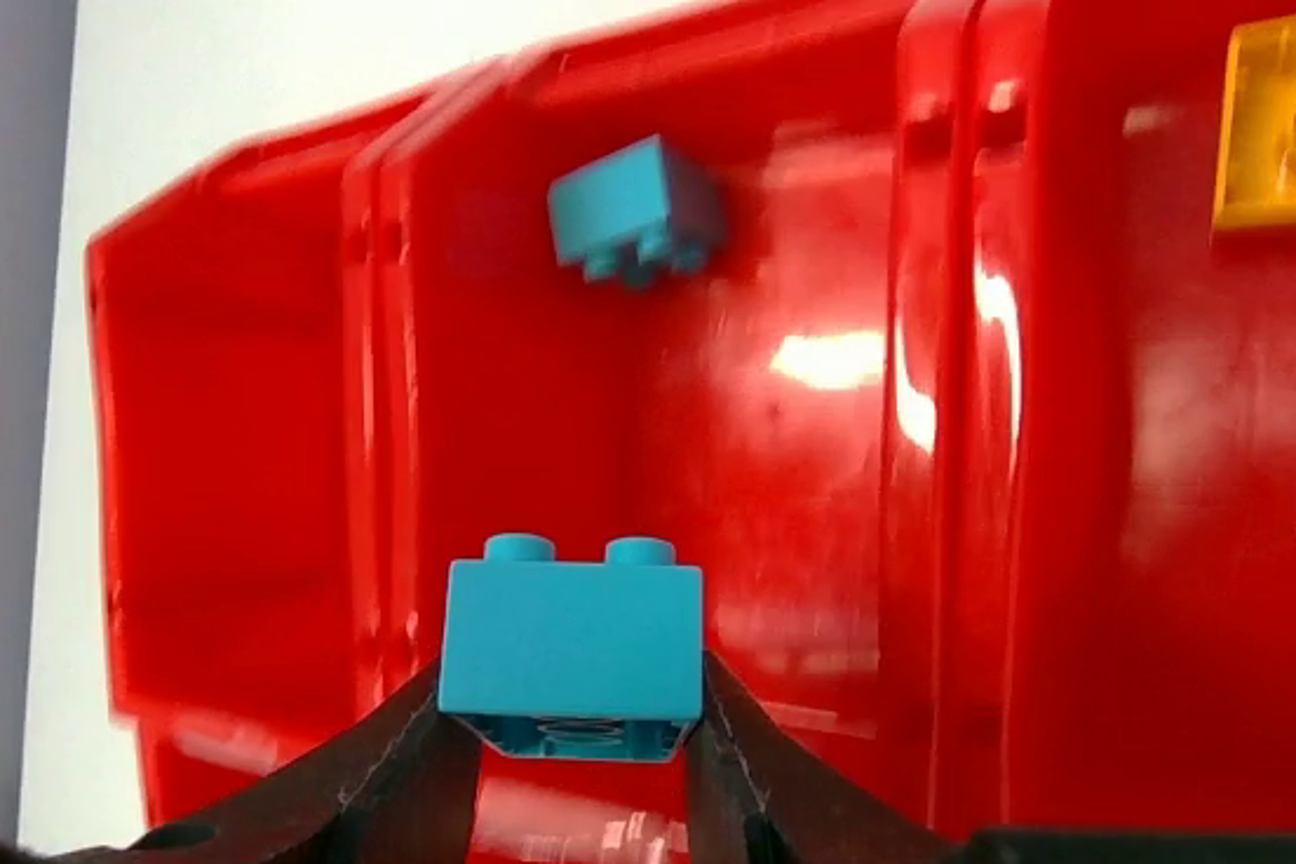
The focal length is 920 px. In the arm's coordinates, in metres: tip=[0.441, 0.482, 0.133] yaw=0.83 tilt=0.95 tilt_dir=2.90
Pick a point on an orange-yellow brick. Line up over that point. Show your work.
Orange-yellow brick: at (1283, 125)
Where the gripper would land: (808, 607)
Gap right in the image ≈ 0.090 m
Gap up in the image ≈ 0.091 m
Image right, in the arm's axes = (cos(yaw), sin(yaw)) = (cos(0.83), sin(0.83)) = (0.675, 0.738)
Image up, in the arm's axes = (-sin(yaw), cos(yaw)) = (-0.738, 0.675)
Move = gap right · image right + gap up · image up = 0.090 · (0.675, 0.738) + 0.091 · (-0.738, 0.675) = (-0.006, 0.128) m
Goal = tip + move = (0.441, 0.482) + (-0.006, 0.128) = (0.435, 0.610) m
Length of the move = √((-0.006)² + 0.128²) = 0.128 m
Lined up before the move (within 0.02 m)? 0.128 ≥ 0.02, so no
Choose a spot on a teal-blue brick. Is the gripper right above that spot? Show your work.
Teal-blue brick: at (569, 639)
Where the gripper would land: (808, 607)
Gap right in the image ≈ 0.020 m (as if seen from straight overhead; perspective puts the point's pixel left of the landing spot)
Gap up in the image ≈ 0.011 m (as if seen from straight overhead; perspective puts the point's pixel below the landing spot)
Image right, in the arm's axes = (cos(yaw), sin(yaw)) = (cos(0.83), sin(0.83)) = (0.675, 0.738)
Image up, in the arm's axes = (-sin(yaw), cos(yaw)) = (-0.738, 0.675)
Move = gap right · image right + gap up · image up = 0.020 · (0.675, 0.738) + 0.011 · (-0.738, 0.675) = (0.005, 0.022) m
Goal = tip + move = (0.441, 0.482) + (0.005, 0.022) = (0.446, 0.504) m
Length of the move = √(0.005² + 0.022²) = 0.023 m
Lined up (within 0.02 m)? 0.023 ≥ 0.02, so no
